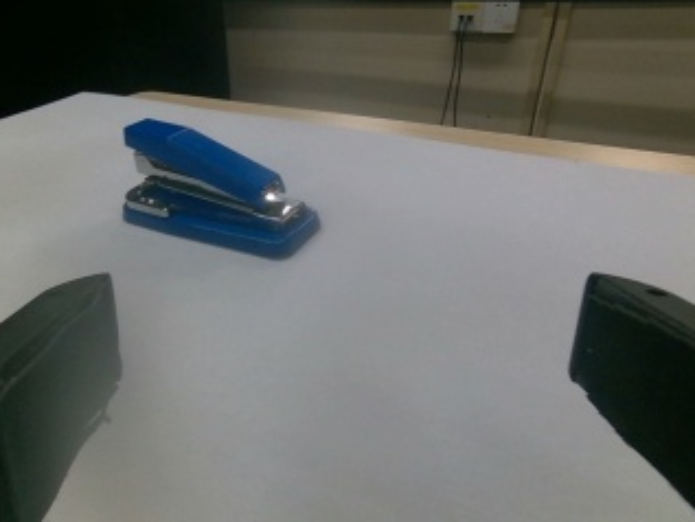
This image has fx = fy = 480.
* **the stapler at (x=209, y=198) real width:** 0.059m
